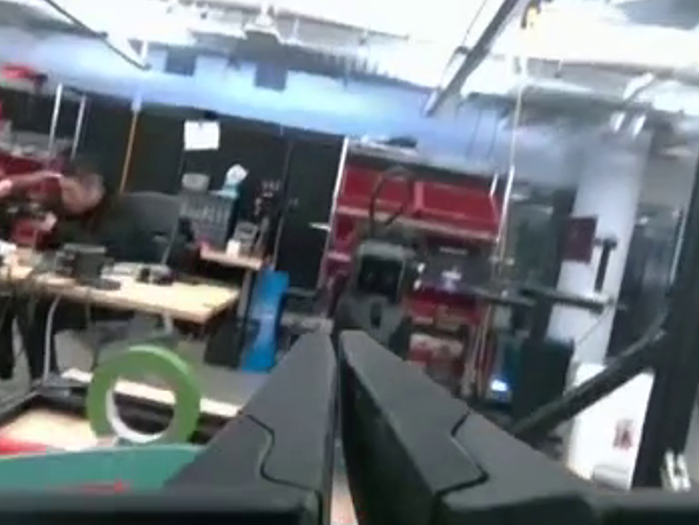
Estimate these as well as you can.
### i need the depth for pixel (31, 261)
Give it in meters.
approx. 2.243 m

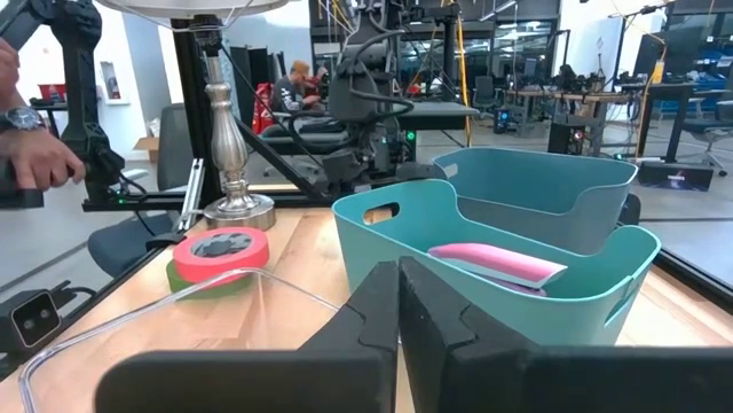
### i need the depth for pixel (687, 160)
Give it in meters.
approx. 3.813 m

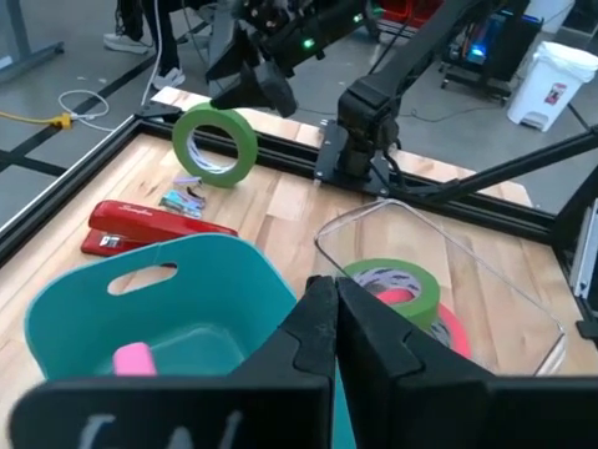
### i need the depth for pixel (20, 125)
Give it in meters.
approx. 2.017 m

